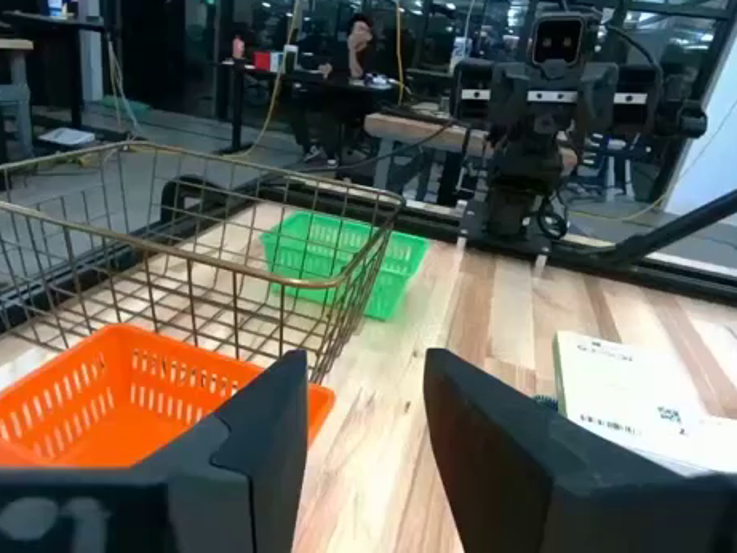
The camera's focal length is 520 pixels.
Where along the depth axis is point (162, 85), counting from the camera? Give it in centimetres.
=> 431.6 cm
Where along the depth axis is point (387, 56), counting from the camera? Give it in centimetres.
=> 350.1 cm
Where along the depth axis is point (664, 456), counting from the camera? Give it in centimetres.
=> 31.4 cm
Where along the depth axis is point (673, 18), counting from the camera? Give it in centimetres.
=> 361.3 cm
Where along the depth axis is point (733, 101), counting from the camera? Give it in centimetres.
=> 369.0 cm
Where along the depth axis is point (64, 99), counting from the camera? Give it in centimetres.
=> 382.5 cm
